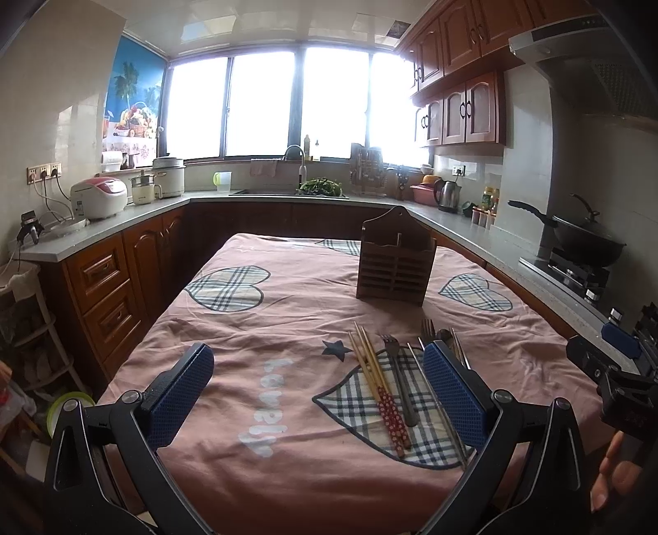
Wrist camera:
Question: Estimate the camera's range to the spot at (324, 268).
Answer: 63 cm

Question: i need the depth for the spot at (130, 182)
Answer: 127 cm

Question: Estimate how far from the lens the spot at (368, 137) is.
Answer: 207 cm

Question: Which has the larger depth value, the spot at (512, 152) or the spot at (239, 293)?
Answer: the spot at (512, 152)

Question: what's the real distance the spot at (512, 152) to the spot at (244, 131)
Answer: 214 cm

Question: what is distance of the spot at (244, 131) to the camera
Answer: 205 cm

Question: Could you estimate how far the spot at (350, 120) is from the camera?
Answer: 203 cm

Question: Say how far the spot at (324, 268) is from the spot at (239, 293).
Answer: 23 cm

